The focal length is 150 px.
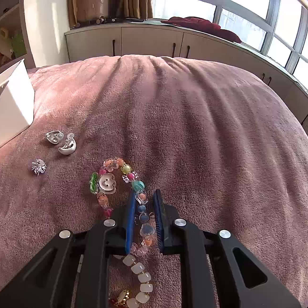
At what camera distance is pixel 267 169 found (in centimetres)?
14.1

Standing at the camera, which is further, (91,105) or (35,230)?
(91,105)

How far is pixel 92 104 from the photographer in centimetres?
20.1

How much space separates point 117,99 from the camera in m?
0.207

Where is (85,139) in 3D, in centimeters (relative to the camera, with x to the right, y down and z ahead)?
(-8.2, -1.8, 16.1)

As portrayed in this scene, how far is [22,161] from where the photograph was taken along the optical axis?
13.5cm

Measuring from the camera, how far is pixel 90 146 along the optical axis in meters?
0.154

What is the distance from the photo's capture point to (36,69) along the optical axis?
34.5cm

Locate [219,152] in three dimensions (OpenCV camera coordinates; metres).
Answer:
(0.075, -0.002, 0.154)

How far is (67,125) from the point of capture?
0.584ft

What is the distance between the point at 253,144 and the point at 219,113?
6.5 centimetres

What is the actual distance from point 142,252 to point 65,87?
1.004ft

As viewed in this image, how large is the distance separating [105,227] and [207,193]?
9.8cm

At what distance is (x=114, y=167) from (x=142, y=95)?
0.124 meters

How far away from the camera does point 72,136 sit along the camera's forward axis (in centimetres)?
16.0

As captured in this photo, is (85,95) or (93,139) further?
(85,95)

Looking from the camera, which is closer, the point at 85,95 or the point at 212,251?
the point at 212,251
